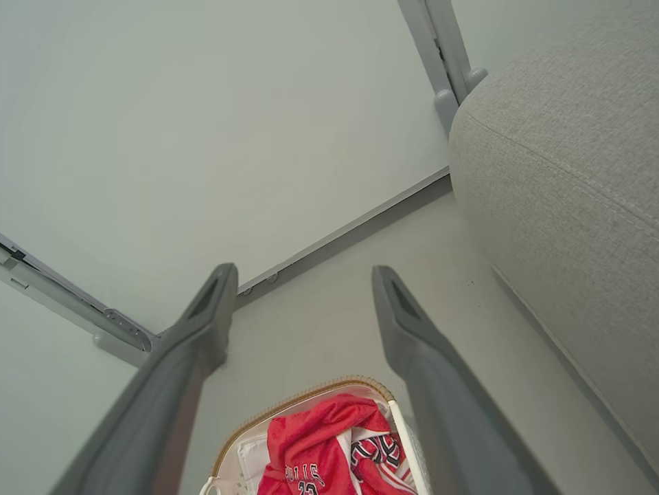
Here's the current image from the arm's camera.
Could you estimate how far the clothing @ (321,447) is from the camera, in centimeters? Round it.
The camera is 40 cm from the clothing @ (321,447).

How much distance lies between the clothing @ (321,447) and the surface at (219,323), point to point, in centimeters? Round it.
38 cm or so.

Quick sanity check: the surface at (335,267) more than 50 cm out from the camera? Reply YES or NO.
YES.

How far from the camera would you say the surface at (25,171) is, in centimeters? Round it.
62 cm or so.

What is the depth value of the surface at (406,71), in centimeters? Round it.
Maybe 64 cm.

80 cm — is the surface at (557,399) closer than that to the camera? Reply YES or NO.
YES.

